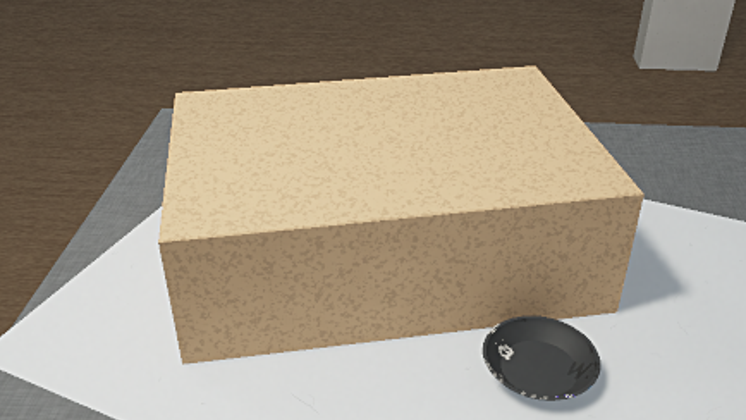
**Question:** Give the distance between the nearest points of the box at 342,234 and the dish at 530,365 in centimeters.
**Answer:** 0.5 cm.

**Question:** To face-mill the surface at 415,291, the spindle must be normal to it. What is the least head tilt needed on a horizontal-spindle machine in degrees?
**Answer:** 0 degrees.

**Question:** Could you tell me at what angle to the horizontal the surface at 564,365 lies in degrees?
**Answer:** 1 degree.

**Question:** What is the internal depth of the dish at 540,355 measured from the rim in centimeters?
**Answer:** 0.8 cm.

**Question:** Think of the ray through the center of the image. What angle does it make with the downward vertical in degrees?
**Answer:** 56 degrees.

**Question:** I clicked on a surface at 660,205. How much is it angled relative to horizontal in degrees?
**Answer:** 1 degree.

